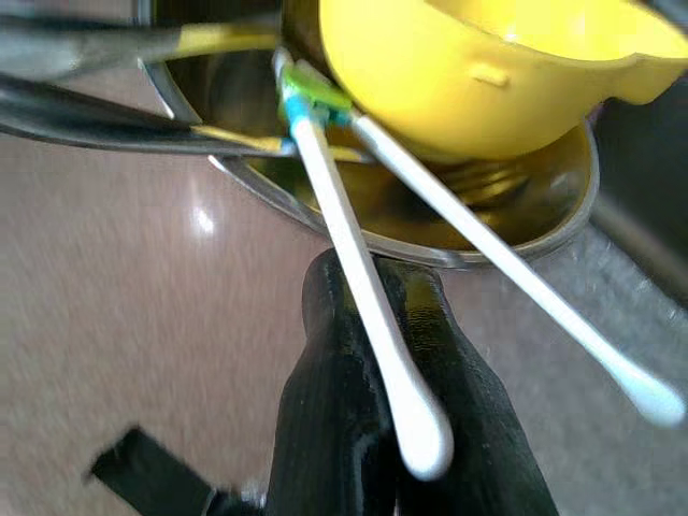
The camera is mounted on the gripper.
If you measured from the camera, how much farther would the spot at pixel column 525, row 168 be than the spot at pixel column 459, row 77?
By about 0.051 metres.
If you measured from the camera, how much farther would the spot at pixel column 527, row 127 be than the spot at pixel column 404, row 277?
By about 0.049 metres.
If you measured from the camera, how much farther would the spot at pixel column 261, row 404 be than the spot at pixel column 416, row 340?
By about 0.067 metres.
